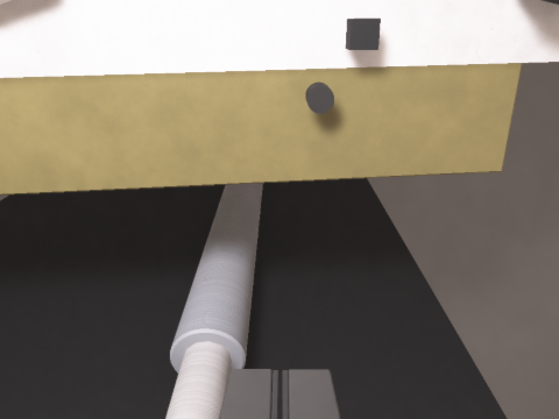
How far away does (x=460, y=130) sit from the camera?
15.16 inches

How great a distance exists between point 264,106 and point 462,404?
395 mm

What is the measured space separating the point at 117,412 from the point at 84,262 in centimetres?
39.1

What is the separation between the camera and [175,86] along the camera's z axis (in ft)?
1.21

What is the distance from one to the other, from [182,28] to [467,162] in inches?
11.68

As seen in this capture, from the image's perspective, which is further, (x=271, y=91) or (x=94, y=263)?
(x=94, y=263)

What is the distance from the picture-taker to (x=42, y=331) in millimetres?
606

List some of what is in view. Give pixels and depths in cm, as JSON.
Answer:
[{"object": "cube", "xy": [362, 34], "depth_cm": 32.6}, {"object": "cap", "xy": [319, 98], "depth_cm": 34.8}]

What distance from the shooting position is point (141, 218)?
958mm

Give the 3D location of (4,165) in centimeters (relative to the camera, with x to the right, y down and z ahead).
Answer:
(-27.2, -4.3, 39.9)

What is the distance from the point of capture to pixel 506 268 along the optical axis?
4.456 ft

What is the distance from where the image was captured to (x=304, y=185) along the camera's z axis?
1099 mm

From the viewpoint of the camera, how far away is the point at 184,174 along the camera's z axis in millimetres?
403

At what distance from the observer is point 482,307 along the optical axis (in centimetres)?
142.7

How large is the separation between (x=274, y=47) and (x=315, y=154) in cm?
10.5

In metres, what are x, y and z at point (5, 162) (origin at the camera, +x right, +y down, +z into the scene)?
(-0.270, -0.047, 0.397)
